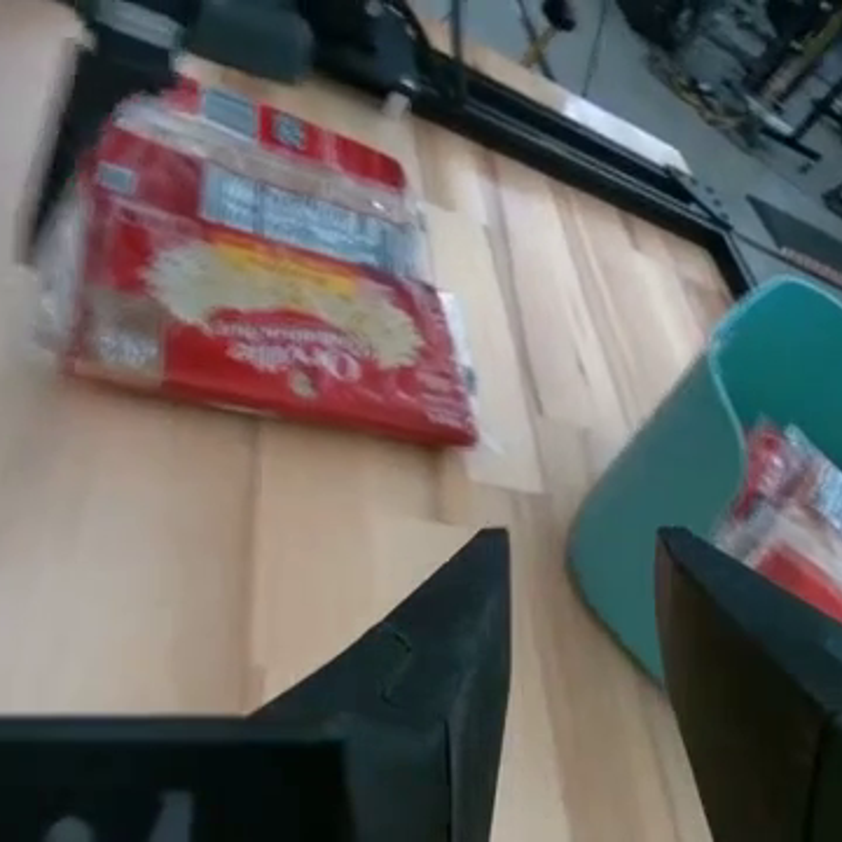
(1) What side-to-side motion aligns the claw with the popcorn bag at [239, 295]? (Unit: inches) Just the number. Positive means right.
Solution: -5.0
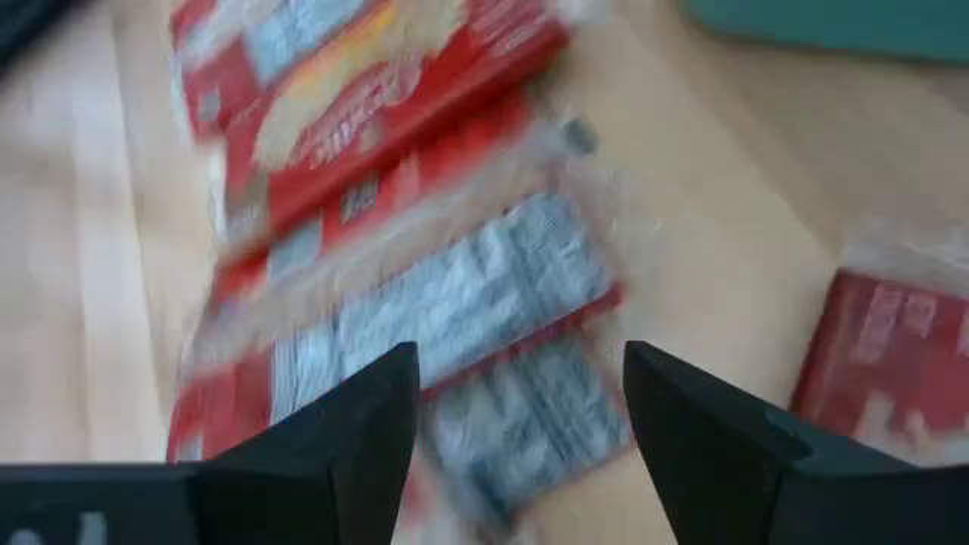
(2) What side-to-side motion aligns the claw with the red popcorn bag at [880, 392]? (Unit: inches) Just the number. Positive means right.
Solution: 3.3
